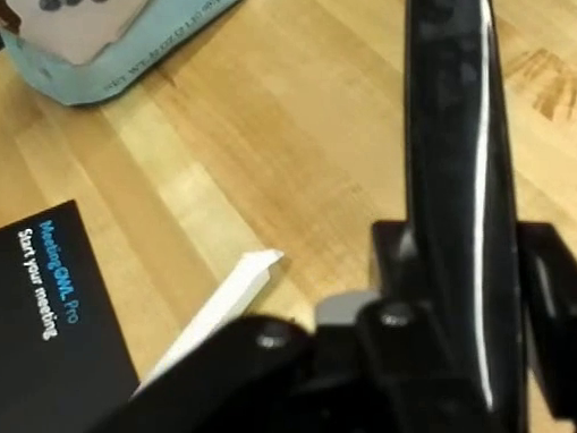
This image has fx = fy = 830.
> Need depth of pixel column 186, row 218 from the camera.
approx. 41.6 centimeters
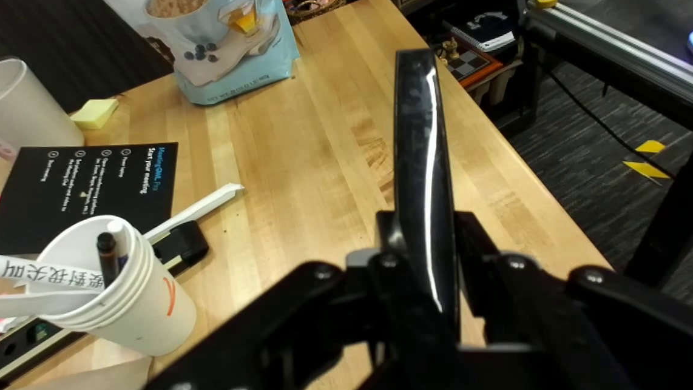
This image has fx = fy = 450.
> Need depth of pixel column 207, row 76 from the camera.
approx. 52.0 centimeters
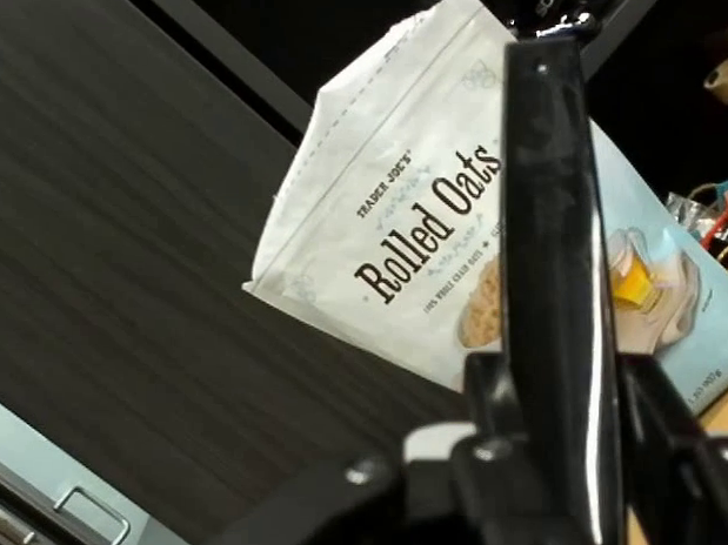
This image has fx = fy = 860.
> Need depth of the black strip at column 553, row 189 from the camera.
approx. 17.7 centimeters
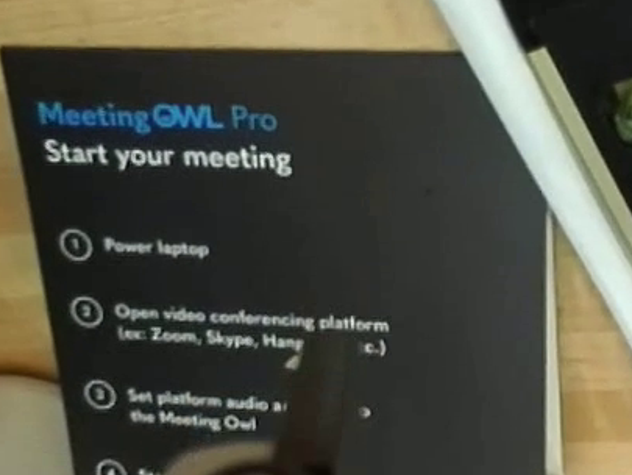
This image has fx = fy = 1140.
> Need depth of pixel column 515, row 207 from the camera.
approx. 29.5 centimeters
